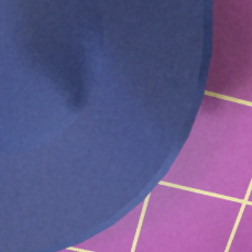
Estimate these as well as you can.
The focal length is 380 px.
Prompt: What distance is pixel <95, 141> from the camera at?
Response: 0.150m

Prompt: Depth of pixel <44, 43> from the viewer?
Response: 0.147m

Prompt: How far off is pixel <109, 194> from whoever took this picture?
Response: 0.144m

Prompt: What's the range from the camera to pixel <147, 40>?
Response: 0.136m

